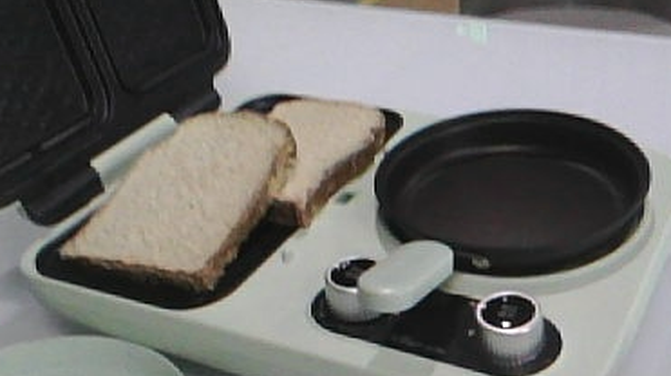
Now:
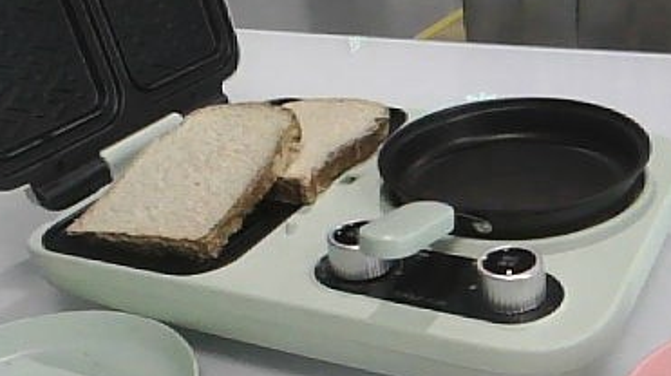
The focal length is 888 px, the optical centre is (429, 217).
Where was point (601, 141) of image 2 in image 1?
[600, 160]
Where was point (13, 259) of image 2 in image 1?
[5, 265]
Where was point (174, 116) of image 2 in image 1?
[165, 117]
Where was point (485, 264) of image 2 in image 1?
[484, 315]
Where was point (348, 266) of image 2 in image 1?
[345, 306]
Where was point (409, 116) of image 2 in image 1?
[404, 123]
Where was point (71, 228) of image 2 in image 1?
[64, 251]
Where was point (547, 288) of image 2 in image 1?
[545, 336]
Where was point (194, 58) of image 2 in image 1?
[184, 55]
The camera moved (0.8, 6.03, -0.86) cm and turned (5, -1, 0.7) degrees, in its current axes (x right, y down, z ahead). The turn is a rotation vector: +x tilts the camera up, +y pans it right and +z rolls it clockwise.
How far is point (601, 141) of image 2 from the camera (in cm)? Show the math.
Match in image 1: (600, 160)
Lens distortion: small
Corrected for the turn = (600, 160) rotated by (-5, 1, -0.7) degrees = (616, 235)
Disparity in y = 235 − 141 = 94 px
Pixels from centre = 235 − 217 = 18 px
Depth = (focal length × move down − pixels from centre × move ahead) / disparity = (888 × 6.03 − 18 × (-0.86)) / 94 = (5354.64 − (-15.48)) / 94 = 5370.12 / 94 = 57.1 cm
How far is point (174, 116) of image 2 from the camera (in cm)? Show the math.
Match in image 1: (165, 117)
Lens distortion: small
Corrected for the turn = (165, 117) rotated by (-5, 1, -0.7) degrees = (183, 198)
Disparity in y = 198 − 116 = 82 px
Pixels from centre = 198 − 217 = -19 px
Depth = (focal length × move down − pixels from centre × move ahead) / disparity = (888 × 6.03 − (-19) × (-0.86)) / 82 = (5354.64 − 16.34) / 82 = 5338.3 / 82 = 65.1 cm
